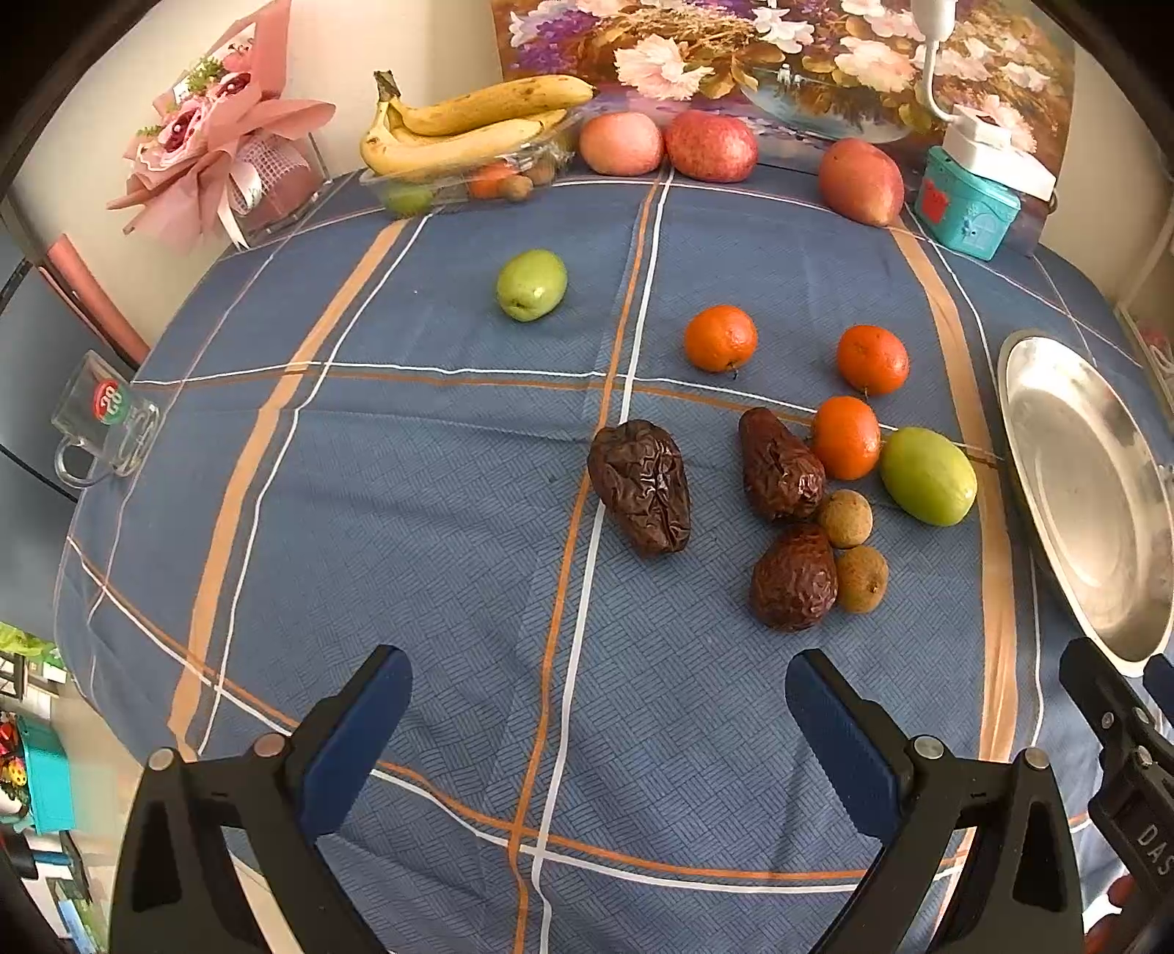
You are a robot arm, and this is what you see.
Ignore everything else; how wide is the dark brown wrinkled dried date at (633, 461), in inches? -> 1.4
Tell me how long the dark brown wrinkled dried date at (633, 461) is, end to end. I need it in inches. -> 2.1
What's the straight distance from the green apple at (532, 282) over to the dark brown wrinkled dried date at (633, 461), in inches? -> 5.1
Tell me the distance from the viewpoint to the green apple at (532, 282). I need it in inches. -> 8.7
